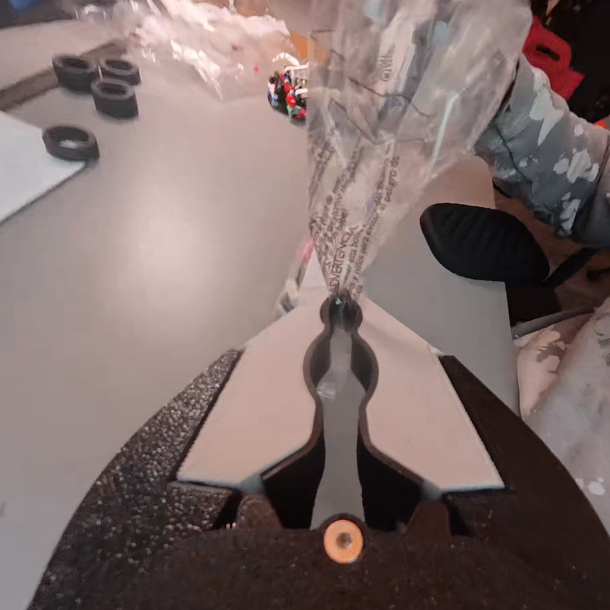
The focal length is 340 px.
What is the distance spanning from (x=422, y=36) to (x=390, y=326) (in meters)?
0.07

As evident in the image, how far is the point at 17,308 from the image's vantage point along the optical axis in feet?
0.89

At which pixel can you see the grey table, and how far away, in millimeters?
(135,269), 312 millimeters

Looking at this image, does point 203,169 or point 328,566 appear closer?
point 328,566

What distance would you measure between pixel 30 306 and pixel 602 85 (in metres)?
1.37

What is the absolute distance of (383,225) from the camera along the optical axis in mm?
104

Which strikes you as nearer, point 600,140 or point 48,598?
point 48,598

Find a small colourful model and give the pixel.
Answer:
(288, 90)

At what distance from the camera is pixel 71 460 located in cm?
21.9

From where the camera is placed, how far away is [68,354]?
0.844 feet

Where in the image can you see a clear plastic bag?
(397,95)

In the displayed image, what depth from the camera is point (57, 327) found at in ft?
0.88

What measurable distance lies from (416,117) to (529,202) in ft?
1.33

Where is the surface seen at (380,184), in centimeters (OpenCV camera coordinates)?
(2.3, -3.5, 9.9)

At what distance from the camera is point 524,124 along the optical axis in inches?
12.77

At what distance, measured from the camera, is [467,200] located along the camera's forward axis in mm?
503

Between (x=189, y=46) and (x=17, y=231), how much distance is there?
37.5cm

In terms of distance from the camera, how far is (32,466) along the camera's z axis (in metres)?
0.21

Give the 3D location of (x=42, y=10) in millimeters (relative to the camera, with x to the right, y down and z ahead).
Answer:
(-334, -381, 507)
